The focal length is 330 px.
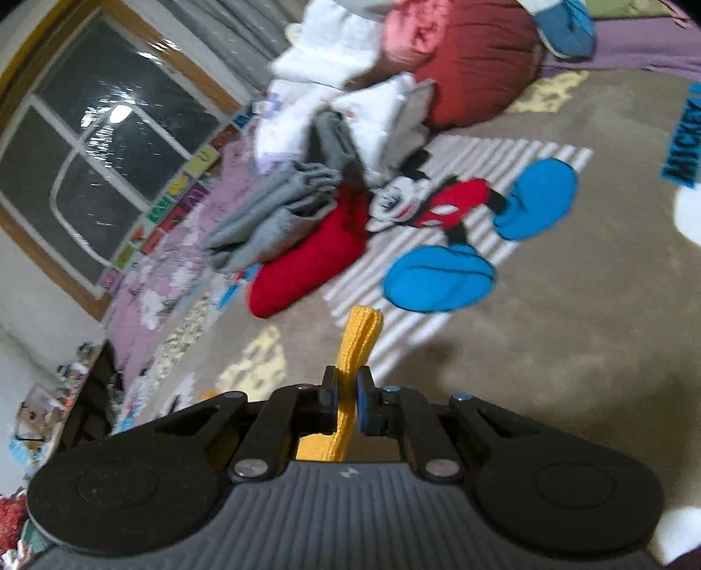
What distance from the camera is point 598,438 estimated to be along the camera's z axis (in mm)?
113

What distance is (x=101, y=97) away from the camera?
46.51 inches

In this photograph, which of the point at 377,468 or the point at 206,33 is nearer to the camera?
the point at 377,468

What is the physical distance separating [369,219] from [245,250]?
185mm

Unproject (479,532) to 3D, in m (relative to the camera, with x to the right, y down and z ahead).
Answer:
(0.021, 0.037, 0.038)

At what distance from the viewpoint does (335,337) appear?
325mm

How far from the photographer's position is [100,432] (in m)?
1.709

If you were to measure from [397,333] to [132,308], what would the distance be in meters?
1.658

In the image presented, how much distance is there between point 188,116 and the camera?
1.433 metres

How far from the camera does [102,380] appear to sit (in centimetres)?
174.6

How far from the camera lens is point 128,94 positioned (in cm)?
124.1

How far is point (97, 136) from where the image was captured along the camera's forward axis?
1.262m

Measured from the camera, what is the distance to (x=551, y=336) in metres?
0.167

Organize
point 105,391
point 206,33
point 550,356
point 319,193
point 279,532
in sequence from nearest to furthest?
point 279,532 → point 550,356 → point 319,193 → point 206,33 → point 105,391

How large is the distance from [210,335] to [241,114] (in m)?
1.355

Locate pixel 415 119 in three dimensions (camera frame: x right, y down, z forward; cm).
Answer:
(10.3, -26.4, 42.7)

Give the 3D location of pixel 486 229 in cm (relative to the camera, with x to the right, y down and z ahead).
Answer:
(12.5, -6.0, 26.8)

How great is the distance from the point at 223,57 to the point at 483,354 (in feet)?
6.142

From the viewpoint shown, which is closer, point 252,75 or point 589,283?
point 589,283

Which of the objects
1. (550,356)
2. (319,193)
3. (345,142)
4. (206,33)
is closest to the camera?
(550,356)

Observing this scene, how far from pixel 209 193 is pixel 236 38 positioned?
0.896 m

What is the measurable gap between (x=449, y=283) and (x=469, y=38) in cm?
38.6

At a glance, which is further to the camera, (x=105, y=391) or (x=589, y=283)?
(x=105, y=391)
